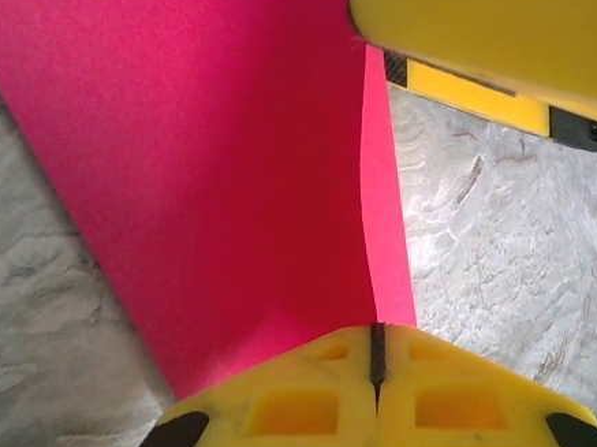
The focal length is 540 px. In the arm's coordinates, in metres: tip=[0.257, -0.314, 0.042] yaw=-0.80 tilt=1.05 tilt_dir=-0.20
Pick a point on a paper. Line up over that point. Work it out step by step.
Paper: at (193, 90)
Spot straight below the gripper: (296, 341)
Error right in the image ≈ -0.023 m
Error up in the image ≈ 0.046 m
Image right, in the arm's axes = (cos(yaw), sin(yaw)) = (cos(-0.80), sin(-0.80)) = (0.697, -0.717)
Image up, in the arm's axes = (-sin(yaw), cos(yaw)) = (0.717, 0.697)
Move = error right × image right + error up × image up = -0.023 × (0.697, -0.717) + 0.046 × (0.717, 0.697) = (0.017, 0.049) m
Target = tip + move = (0.257, -0.314) + (0.017, 0.049) = (0.274, -0.265) m
Length of the move = √(0.017² + 0.049²) = 0.052 m
Lined up before moving (within 0.02 m)? 0.052 ≥ 0.02, so no
